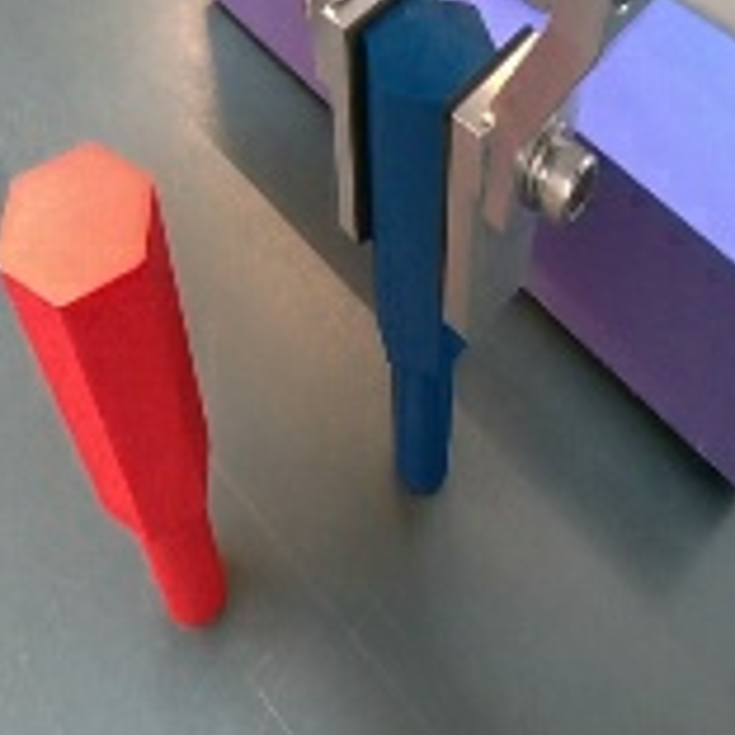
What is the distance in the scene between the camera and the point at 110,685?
173 millimetres

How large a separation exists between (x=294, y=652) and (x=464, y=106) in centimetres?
10.7

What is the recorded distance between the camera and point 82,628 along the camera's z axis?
178 mm

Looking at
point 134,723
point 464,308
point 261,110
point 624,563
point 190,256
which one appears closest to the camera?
point 464,308

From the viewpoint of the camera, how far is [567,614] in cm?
18.3

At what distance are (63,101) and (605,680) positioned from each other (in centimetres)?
22.2

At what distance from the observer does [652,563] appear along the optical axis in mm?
190

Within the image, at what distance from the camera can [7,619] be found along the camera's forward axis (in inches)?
7.04

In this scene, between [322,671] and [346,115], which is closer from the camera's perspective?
[346,115]

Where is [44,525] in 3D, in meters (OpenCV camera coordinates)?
(-0.083, 0.030, 0.190)

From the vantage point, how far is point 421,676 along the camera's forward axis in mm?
176

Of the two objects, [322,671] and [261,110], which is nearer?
[322,671]

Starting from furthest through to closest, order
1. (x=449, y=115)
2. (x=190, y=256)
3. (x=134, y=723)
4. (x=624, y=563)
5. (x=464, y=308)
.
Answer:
(x=190, y=256), (x=624, y=563), (x=134, y=723), (x=464, y=308), (x=449, y=115)

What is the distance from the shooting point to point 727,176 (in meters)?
0.176

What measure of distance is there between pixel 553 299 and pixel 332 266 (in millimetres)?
68

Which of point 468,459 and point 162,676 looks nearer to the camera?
point 162,676

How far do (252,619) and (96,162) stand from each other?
102mm

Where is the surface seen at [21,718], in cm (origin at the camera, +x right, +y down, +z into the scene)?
(-8.0, 6.1, 16.9)

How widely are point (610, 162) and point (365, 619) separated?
0.103 metres

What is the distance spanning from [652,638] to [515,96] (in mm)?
117

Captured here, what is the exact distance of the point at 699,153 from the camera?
17.9 cm

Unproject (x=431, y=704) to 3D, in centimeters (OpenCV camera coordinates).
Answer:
(1.5, 6.0, 17.3)

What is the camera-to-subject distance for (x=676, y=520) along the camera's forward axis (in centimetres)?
19.6
